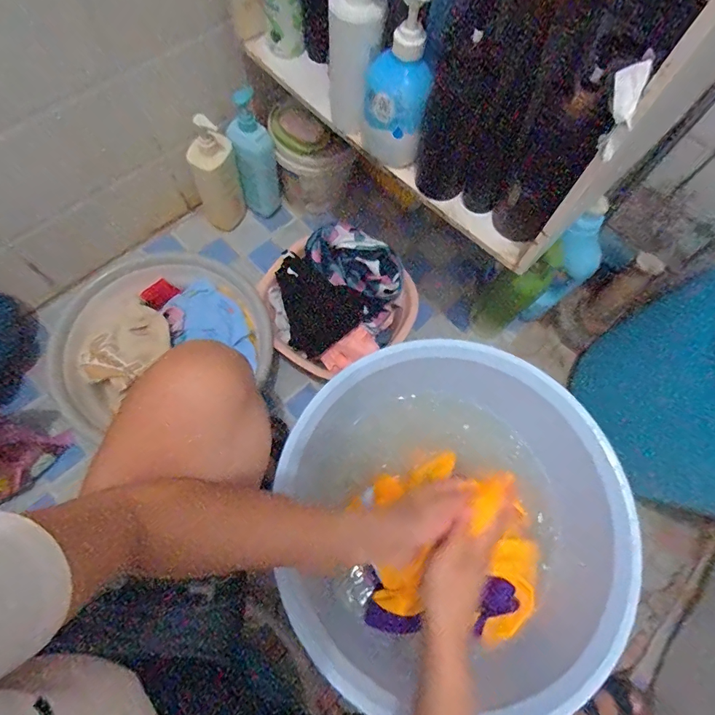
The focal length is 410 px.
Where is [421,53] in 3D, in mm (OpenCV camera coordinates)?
(74, -348, 468)

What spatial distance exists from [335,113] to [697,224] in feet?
2.244

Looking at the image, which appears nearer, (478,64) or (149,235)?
(478,64)

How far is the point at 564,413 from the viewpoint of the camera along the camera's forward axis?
0.515 metres

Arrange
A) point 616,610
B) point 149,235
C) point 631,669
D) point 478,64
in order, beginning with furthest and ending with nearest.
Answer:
point 149,235, point 631,669, point 478,64, point 616,610

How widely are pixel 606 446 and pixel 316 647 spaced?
1.287 ft

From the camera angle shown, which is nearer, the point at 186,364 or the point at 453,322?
the point at 186,364

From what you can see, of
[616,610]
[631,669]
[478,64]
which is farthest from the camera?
[631,669]

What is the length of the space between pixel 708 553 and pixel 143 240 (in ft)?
4.181

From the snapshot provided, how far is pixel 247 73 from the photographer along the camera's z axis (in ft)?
2.262

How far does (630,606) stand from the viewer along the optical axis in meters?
0.423

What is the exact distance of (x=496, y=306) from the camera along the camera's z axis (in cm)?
85.3

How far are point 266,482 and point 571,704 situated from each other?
361 millimetres

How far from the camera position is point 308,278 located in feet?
2.446

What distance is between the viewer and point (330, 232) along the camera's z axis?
715 millimetres

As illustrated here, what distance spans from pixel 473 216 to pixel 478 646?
54.0cm

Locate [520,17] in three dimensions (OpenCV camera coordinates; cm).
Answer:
(17.5, -36.3, 43.7)

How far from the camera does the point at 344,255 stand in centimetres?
71.6

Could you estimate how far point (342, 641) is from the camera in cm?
41.8

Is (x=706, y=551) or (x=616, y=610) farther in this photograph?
(x=706, y=551)

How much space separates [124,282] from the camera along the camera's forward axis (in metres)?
0.739

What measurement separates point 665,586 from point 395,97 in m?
0.935

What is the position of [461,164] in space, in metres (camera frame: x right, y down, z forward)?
(0.138, -0.256, 0.542)
